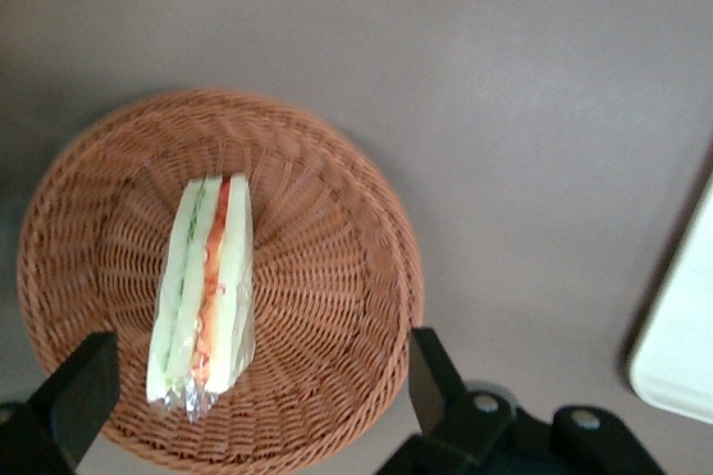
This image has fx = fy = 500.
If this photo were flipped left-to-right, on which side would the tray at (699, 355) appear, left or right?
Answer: left
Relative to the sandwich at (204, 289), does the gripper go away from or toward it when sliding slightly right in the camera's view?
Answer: away from
